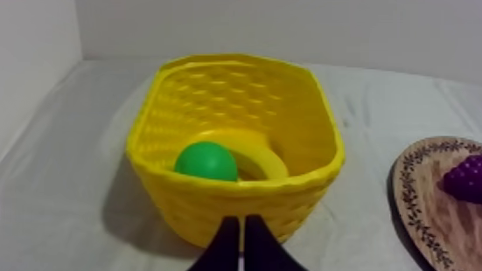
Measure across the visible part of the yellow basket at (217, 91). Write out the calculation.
Actual span ≈ 18.0 cm
Edges: (127, 156), (341, 141)
Apparent span = √((341 - 127)² + (156 - 141)²) = 215 px
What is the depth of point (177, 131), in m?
0.420
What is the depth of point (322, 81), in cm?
60.0
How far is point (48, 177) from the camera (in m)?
0.396
